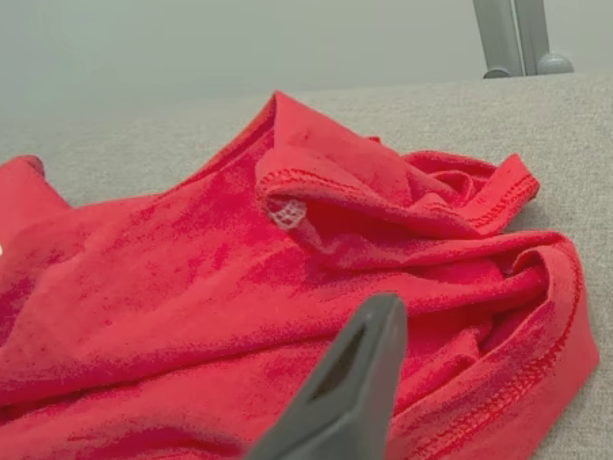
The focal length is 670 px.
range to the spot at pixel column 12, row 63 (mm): 1008
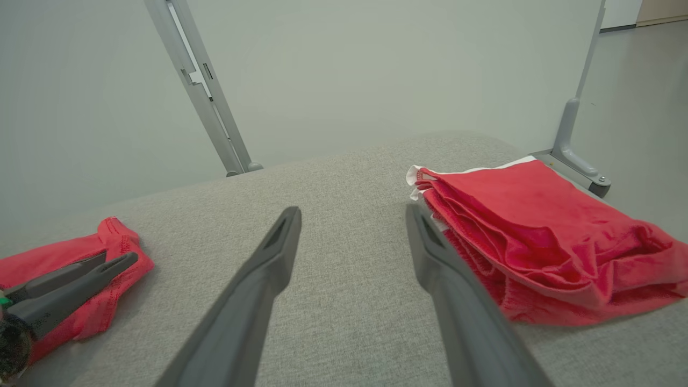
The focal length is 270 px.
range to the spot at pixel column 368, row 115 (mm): 706
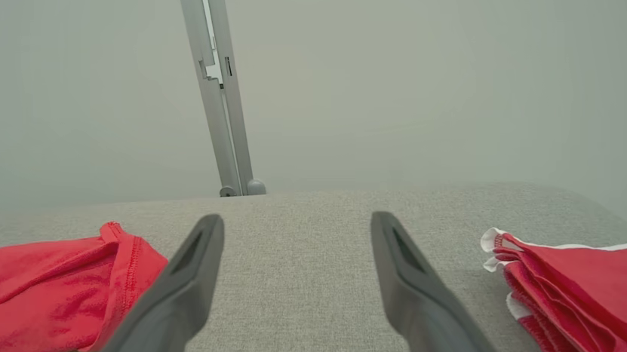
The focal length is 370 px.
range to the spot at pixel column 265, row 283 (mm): 317
